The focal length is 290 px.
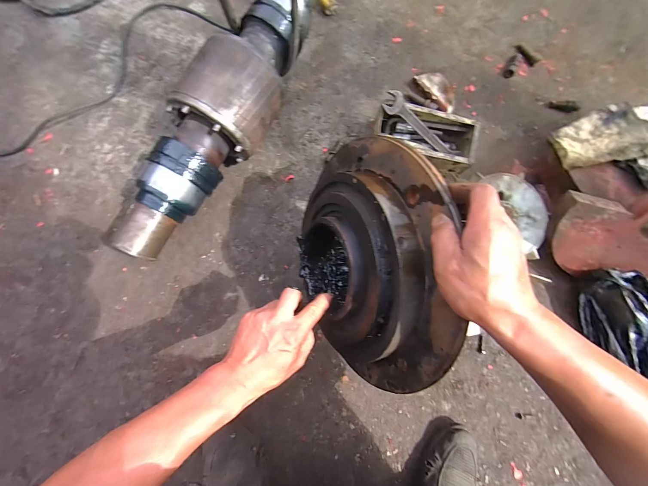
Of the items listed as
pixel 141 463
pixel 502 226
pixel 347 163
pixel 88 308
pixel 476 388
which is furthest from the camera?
pixel 476 388

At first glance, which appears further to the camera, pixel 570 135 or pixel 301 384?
pixel 570 135

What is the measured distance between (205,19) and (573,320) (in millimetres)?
1086

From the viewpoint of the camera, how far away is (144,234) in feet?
1.552

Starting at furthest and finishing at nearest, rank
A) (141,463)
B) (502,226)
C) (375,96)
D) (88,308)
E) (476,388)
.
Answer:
1. (375,96)
2. (476,388)
3. (88,308)
4. (141,463)
5. (502,226)

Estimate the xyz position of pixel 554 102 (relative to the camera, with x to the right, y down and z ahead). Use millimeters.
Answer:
(604, -367, 756)

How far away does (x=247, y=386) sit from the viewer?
0.329m

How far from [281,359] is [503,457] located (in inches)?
21.60

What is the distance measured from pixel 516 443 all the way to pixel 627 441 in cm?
48.1

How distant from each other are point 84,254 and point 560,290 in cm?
98.9

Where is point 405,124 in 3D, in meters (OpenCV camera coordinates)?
(0.177, -0.257, 0.625)

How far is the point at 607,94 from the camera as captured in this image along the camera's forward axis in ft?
2.570

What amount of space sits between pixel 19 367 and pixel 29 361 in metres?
0.019

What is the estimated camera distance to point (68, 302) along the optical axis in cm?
53.6

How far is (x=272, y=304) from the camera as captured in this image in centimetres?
38.6

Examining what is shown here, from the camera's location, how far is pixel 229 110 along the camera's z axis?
0.473 metres

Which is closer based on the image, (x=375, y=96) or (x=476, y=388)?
(x=476, y=388)

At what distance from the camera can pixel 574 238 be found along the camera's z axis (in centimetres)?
57.4

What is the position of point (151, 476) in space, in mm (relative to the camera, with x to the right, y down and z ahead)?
(-159, 215, 266)

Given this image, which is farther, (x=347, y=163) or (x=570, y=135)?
(x=570, y=135)

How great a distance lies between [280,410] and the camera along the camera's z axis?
1.768 ft

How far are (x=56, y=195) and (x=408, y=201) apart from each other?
669 millimetres

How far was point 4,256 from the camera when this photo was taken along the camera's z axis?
54.1cm
